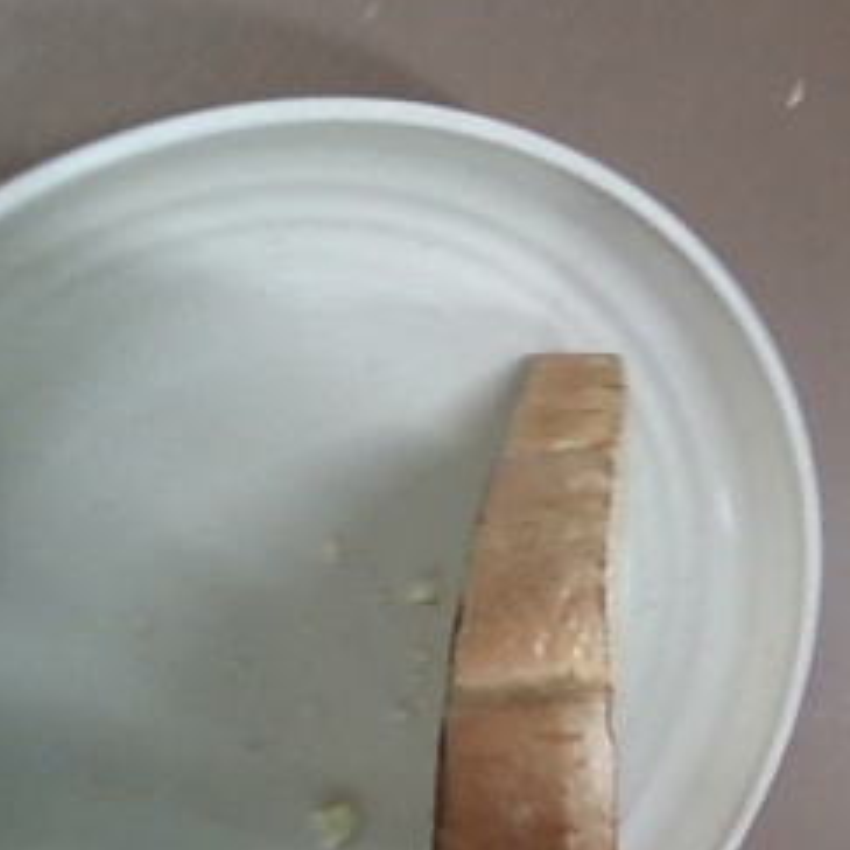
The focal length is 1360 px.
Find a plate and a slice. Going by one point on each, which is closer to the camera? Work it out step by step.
Plate: pixel (12, 725), depth ~ 21.6 cm
Slice: pixel (536, 725), depth ~ 14.4 cm
Compare the depths: 14.4 < 21.6
Closer: slice
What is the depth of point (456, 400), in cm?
23.6
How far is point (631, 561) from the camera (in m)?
0.270
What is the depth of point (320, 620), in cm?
23.8
